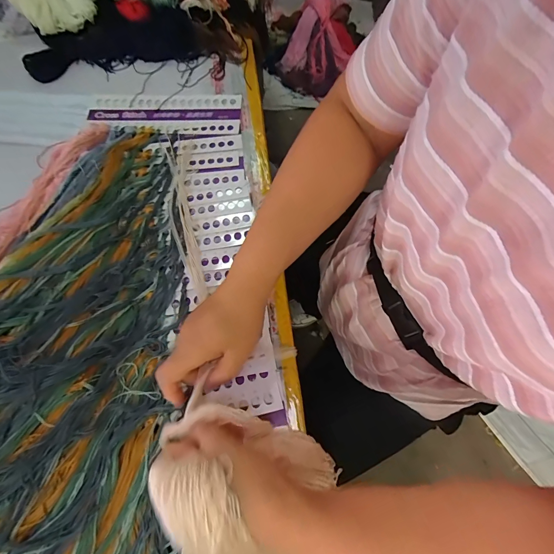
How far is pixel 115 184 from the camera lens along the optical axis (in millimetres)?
416

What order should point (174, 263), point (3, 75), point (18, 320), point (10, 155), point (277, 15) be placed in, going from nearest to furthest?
1. point (18, 320)
2. point (174, 263)
3. point (10, 155)
4. point (3, 75)
5. point (277, 15)

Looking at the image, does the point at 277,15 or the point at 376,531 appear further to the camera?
the point at 277,15

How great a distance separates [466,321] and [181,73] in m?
0.56

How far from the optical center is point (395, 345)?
0.36 metres

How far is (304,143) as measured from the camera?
1.052ft

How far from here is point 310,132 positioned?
1.045ft

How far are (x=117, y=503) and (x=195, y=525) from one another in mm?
122

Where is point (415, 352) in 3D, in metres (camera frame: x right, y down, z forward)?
(0.154, 0.084, 0.348)

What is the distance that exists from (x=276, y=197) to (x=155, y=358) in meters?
0.22

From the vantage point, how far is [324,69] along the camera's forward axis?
1.31 m

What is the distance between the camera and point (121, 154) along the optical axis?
43.2 cm

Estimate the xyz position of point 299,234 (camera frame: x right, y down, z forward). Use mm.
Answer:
(23, -42, 317)

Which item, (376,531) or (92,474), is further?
(92,474)

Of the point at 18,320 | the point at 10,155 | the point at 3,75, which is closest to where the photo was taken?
the point at 18,320

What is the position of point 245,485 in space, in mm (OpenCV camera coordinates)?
(-22, 148, 219)

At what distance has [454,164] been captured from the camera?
20.7 cm

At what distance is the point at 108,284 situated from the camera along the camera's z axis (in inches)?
13.71

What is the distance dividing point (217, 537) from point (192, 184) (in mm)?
390

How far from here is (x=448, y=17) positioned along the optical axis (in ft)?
0.66

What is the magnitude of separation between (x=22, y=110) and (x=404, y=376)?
26.63 inches

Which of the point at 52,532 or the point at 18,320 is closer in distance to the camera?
the point at 52,532

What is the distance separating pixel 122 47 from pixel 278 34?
3.755ft
